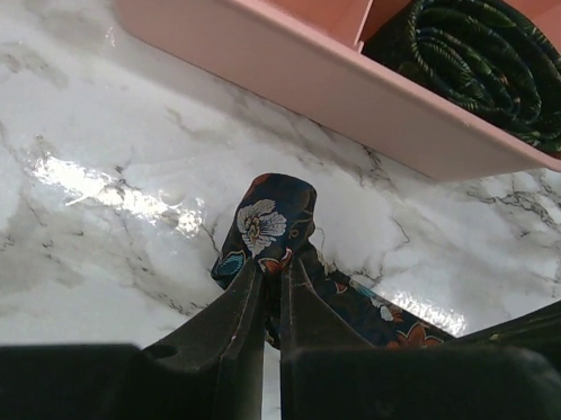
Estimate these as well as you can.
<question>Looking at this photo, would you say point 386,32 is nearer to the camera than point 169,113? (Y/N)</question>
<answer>Y</answer>
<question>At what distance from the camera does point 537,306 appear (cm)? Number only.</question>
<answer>26.8</answer>
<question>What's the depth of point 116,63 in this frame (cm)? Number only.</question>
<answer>21.9</answer>
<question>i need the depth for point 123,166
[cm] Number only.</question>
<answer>21.4</answer>
